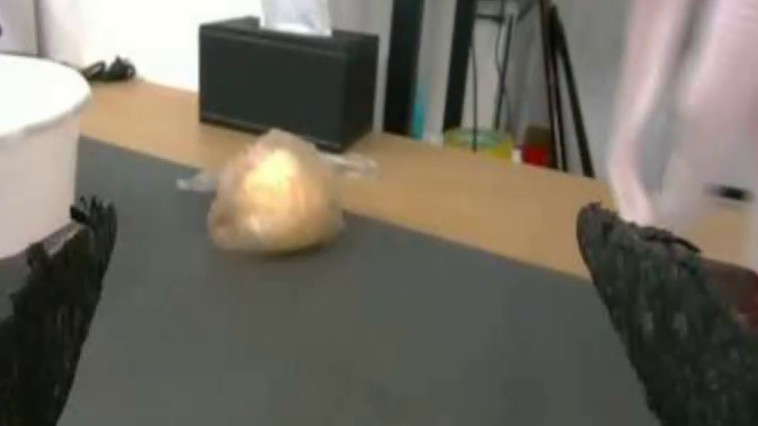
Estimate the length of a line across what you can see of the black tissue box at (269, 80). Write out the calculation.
Physical size ≈ 22.7 cm
Opposite edges: (199, 70), (374, 95)
Size in pixels = √((374 - 199)² + (95 - 70)²) = 177 px
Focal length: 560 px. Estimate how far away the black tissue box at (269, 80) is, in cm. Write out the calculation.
Depth = focal length × physical size / size in pixels = 560 × 22.7 / 177 = 71.8 cm
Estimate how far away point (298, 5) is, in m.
0.691
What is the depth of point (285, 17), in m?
0.704
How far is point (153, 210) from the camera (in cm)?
50.7
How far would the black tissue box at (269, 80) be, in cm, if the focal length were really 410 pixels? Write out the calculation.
Depth = focal length × physical size / size in pixels = 410 × 22.7 / 177 = 52.6 cm
